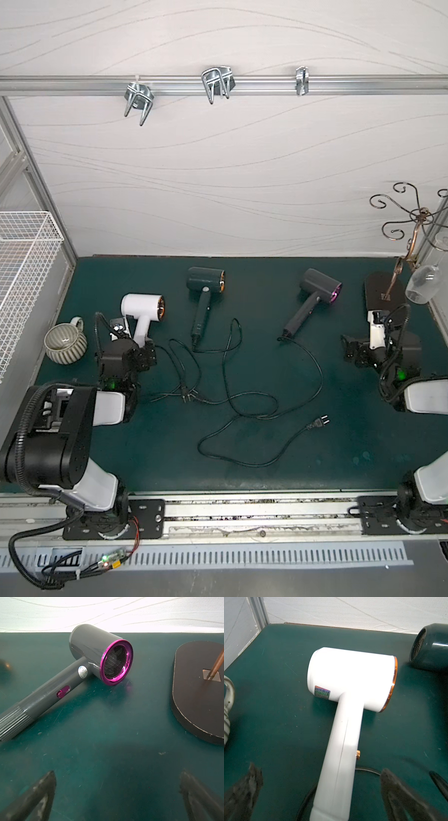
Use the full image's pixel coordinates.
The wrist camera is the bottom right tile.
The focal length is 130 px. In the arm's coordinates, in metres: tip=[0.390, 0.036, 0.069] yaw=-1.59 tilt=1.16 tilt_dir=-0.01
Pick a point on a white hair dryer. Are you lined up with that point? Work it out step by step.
White hair dryer: pixel (349, 674)
Spot straight below the gripper: (320, 780)
Offset right in the image ≈ 0.038 m
Offset up in the image ≈ 0.104 m
Image right, in the arm's axes = (cos(yaw), sin(yaw)) = (cos(-1.59), sin(-1.59)) = (-0.019, -1.000)
Image up, in the arm's axes = (-sin(yaw), cos(yaw)) = (1.000, -0.019)
Move = offset right * image right + offset up * image up = 0.038 * (-0.019, -1.000) + 0.104 * (1.000, -0.019) = (0.103, -0.040) m
Goal = tip + move = (0.390, 0.036) + (0.103, -0.040) = (0.493, -0.004) m
Distance to move = sqrt(0.103^2 + (-0.040)^2) = 0.110 m
Lined up (within 0.02 m)? 0.110 >= 0.02, so no
